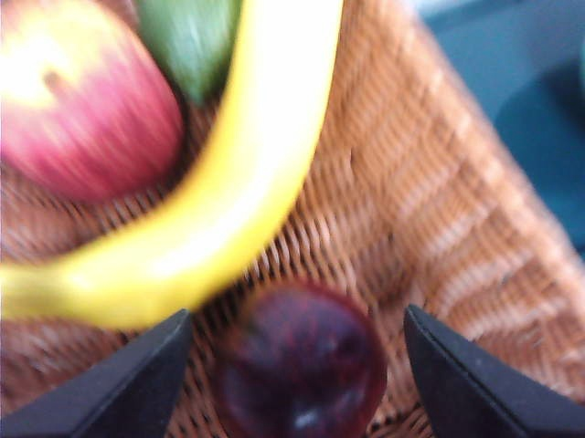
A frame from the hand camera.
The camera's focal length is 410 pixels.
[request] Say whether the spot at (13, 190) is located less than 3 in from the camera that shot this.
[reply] no
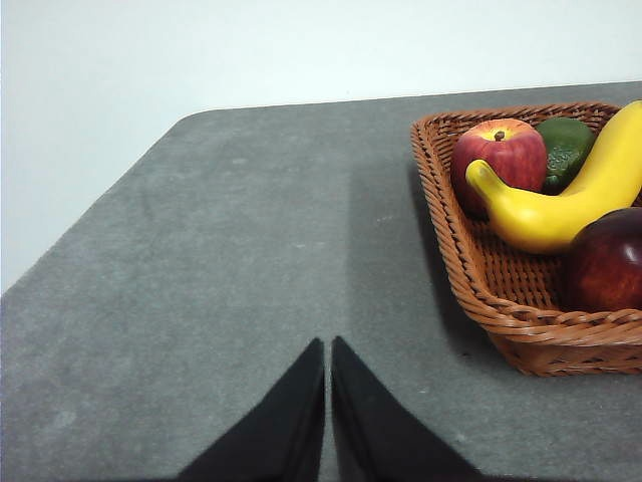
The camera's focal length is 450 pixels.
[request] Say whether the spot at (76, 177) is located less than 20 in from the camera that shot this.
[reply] no
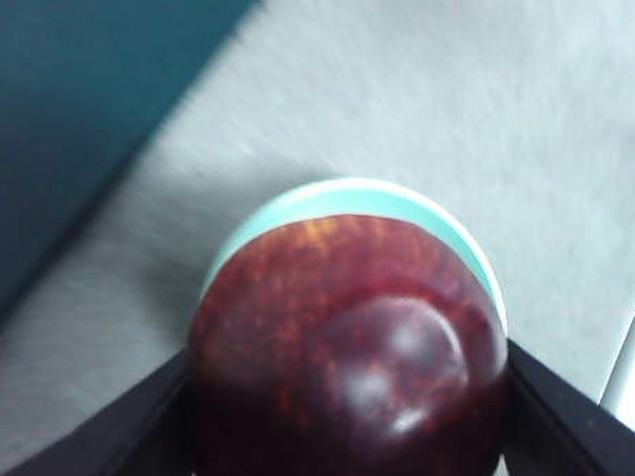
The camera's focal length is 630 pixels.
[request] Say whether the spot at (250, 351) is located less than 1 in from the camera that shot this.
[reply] no
